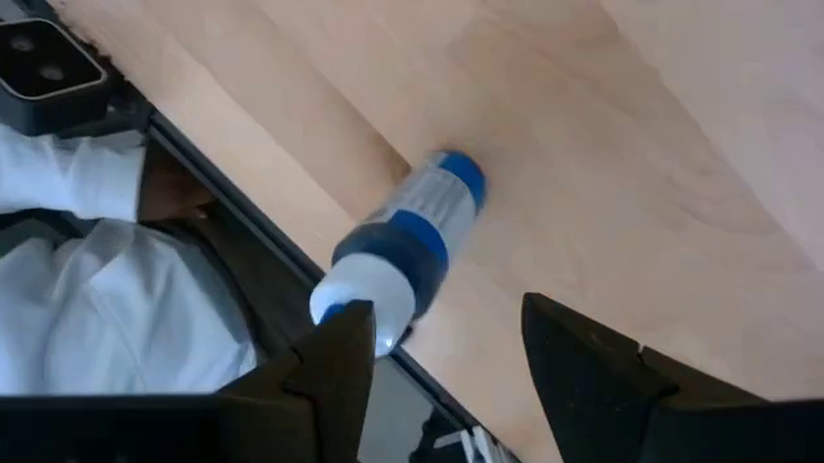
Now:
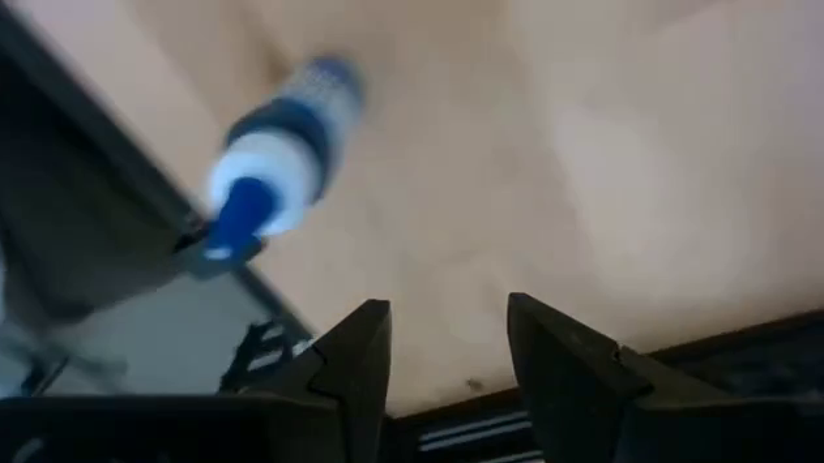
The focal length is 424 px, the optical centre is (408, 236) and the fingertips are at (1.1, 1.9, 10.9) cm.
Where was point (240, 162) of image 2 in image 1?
[333, 291]
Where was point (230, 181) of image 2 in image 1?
[327, 307]
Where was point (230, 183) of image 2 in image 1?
[327, 308]
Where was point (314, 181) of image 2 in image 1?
[412, 303]
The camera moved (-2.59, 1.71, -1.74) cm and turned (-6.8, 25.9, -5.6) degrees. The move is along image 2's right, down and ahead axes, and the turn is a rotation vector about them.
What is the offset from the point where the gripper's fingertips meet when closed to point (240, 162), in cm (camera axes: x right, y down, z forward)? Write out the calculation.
In image 1: (333, 291)
Lens distortion: small
Without the rotation = (333, 291) rotated by (6.8, -25.9, 5.6) degrees = (99, 226)
Parallax in x = 99 - 240 = -141 px
Pixels from centre = 99 - 408 = -309 px
Depth = (focal length × move right - pixels from centre × move ahead) / parallax = (424 × (-2.59) - (-309) × (-1.74)) / (-141) = (-1098.16 - 537.66) / (-141) = -1635.82 / (-141) = 11.6 cm
Right of the camera = (x - centre x) × depth / focal length = (240 - 408) × 11.6 / 424 = -4.6 cm
Down from the camera = (y - centre y) × depth / focal length = (162 - 236) × 11.6 / 424 = -2.0 cm
From the fingertips = (right, down, depth) - fingertips = (-4.6, -2.0, 11.6) - (1.1, 1.9, 10.9) = (-5.7, -3.9, 0.7) cm
Would closing now pinch that exact spot? no
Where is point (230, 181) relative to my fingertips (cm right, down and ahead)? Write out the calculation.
In image 1: (327, 307)
Lens distortion: small
Without the rotation = (327, 307) rotated by (6.8, -25.9, 5.6) degrees = (89, 245)
Parallax in x = 89 - 230 = -141 px
Pixels from centre = 89 - 408 = -319 px
Depth = (focal length × move right - pixels from centre × move ahead) / parallax = (424 × (-2.59) - (-319) × (-1.74)) / (-141) = (-1098.16 - 555.06) / (-141) = -1653.22 / (-141) = 11.7 cm
Right of the camera = (x - centre x) × depth / focal length = (230 - 408) × 11.7 / 424 = -4.9 cm
Down from the camera = (y - centre y) × depth / focal length = (181 - 236) × 11.7 / 424 = -1.5 cm
From the fingertips = (right, down, depth) - fingertips = (-4.9, -1.5, 11.7) - (1.1, 1.9, 10.9) = (-6.0, -3.4, 0.8) cm
Would closing now pinch that exact spot? no
